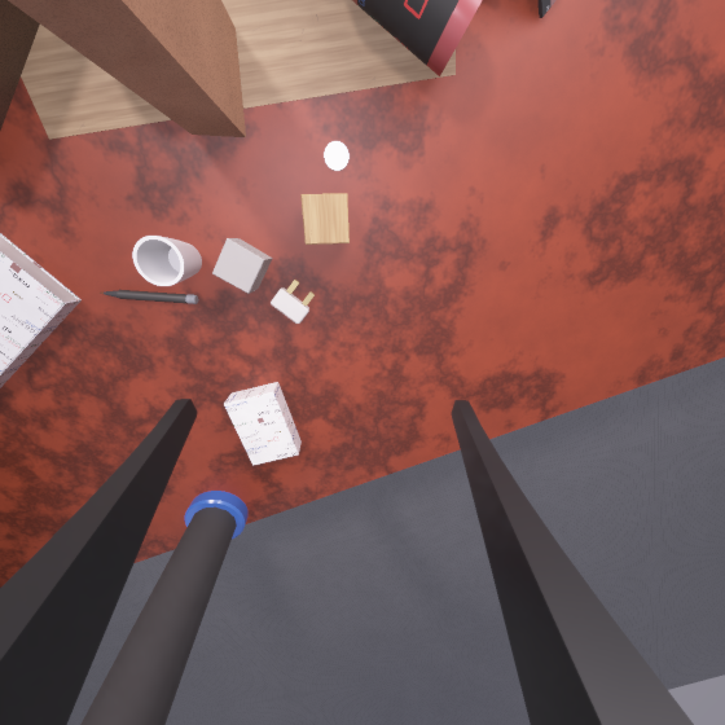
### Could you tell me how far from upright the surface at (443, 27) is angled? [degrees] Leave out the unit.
51

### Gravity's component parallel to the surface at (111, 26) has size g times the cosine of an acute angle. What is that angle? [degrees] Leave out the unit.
0

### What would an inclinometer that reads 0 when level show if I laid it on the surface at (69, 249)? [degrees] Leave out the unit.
0

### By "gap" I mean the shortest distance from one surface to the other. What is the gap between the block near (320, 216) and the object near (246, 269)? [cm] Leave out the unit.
4.5

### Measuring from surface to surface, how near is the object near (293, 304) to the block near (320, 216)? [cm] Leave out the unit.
4.2

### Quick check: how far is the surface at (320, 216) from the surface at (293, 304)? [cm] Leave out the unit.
10.2

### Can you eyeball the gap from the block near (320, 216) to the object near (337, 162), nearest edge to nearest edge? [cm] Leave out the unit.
2.7

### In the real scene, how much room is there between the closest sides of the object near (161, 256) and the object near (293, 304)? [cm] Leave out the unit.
8.3

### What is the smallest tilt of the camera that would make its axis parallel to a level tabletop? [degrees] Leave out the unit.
68

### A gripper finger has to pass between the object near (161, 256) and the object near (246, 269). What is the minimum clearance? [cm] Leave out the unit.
2.2

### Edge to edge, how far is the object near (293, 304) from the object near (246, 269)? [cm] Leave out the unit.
2.1

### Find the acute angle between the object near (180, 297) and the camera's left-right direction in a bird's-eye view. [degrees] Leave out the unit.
5

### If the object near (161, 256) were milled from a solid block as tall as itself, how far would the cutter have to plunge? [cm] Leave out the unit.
4.7

